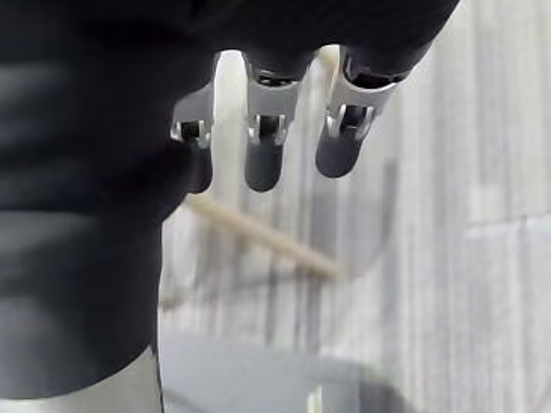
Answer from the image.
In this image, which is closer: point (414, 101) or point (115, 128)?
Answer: point (115, 128)
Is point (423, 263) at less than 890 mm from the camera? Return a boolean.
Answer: true
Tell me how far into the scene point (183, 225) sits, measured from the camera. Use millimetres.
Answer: around 1003 mm
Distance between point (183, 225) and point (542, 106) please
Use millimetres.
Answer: around 657 mm
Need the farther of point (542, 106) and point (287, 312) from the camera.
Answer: point (287, 312)
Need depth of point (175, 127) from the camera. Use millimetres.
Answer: around 131 mm
